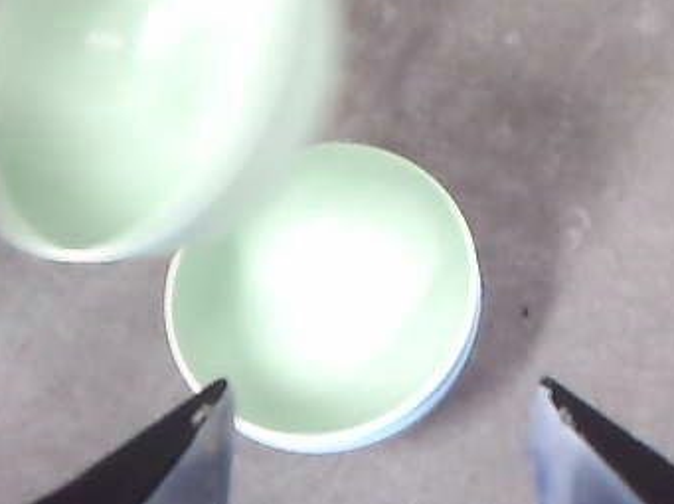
In the image from the wrist camera, what shift lines the gripper up on the green bowl located at (153, 76)? Tell me briefly.
Answer:
Correction is 88 millimeters to the left and 4 millimeters up.
How far should I advance the hand so its fingertips are level with the green bowl located at (153, 76)? Tell me briefly.
Answer:
224 millimeters ahead.
